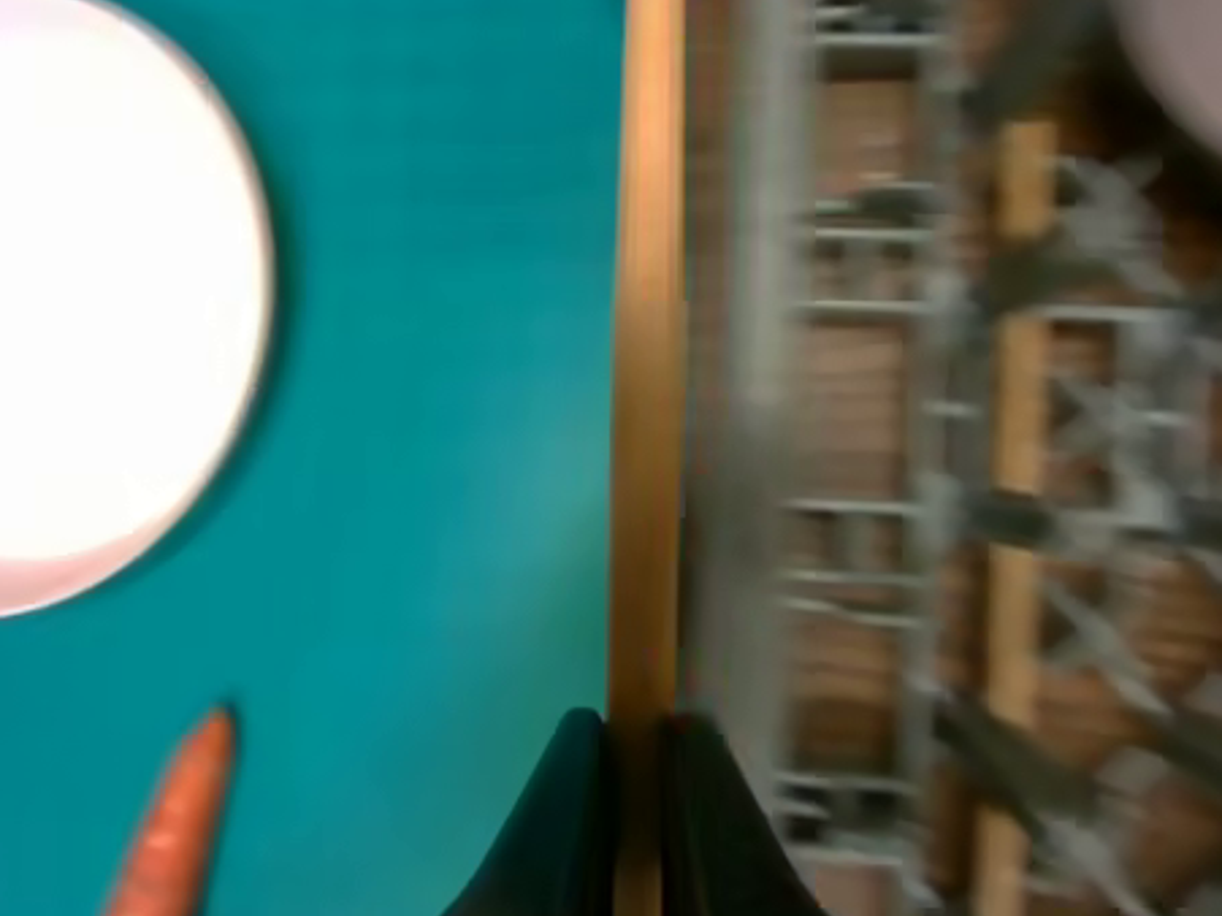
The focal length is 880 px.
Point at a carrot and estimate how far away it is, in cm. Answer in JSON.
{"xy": [182, 830], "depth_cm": 24.2}
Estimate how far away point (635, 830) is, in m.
0.09
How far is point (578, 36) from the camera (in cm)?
25.6
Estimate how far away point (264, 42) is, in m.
0.27
